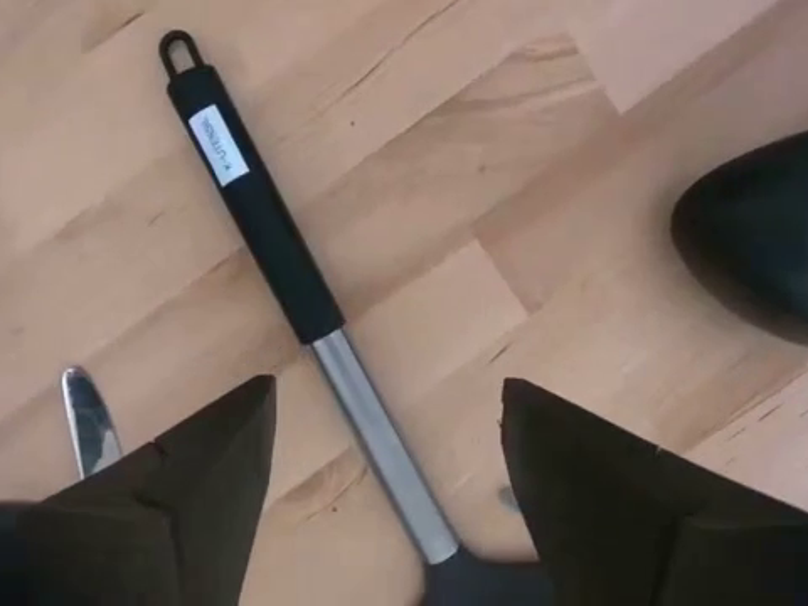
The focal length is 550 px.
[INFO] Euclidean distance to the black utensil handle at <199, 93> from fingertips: 14 centimetres
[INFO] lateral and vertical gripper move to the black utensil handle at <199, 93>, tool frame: left 6 centimetres; up 6 centimetres
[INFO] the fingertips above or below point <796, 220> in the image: below
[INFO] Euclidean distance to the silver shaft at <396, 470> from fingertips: 12 centimetres
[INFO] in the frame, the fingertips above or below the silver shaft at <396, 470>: above
